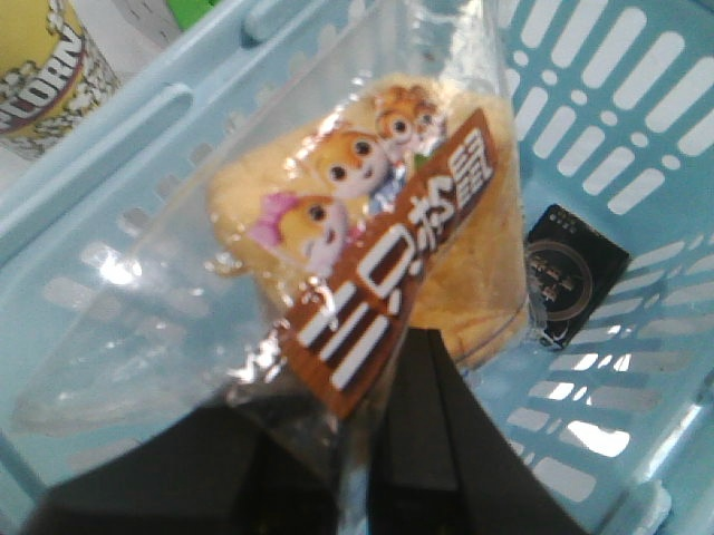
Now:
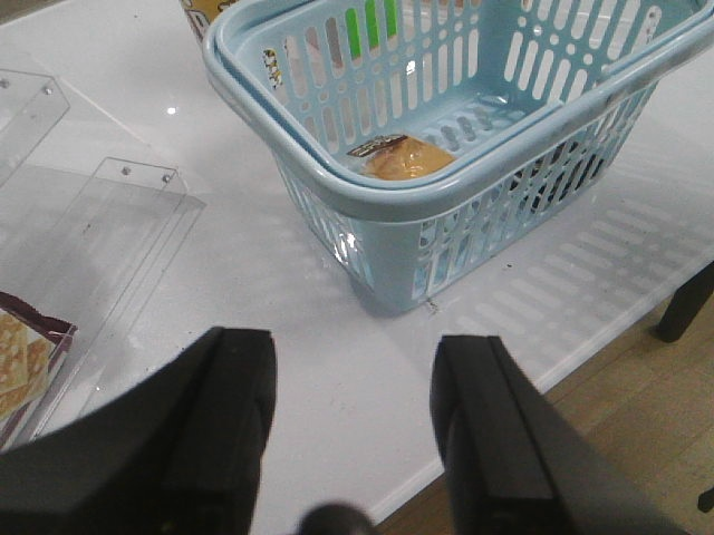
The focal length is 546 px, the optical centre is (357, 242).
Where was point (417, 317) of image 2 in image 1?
out of view
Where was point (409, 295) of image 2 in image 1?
out of view
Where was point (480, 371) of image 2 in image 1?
on the gripper
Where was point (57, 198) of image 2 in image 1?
out of view
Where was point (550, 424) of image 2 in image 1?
on the gripper
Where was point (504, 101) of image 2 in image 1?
hidden
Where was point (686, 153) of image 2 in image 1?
out of view
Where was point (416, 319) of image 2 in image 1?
out of view
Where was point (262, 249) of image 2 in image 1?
hidden
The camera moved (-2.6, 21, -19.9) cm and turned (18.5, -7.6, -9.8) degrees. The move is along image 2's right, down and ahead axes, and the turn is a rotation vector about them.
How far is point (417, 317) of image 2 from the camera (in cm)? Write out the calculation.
In image 1: out of view, so can't triangulate
Depth by eye ≈ 44.2 cm
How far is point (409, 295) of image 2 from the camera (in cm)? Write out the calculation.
In image 1: out of view, so can't triangulate
Depth by eye ≈ 41.5 cm
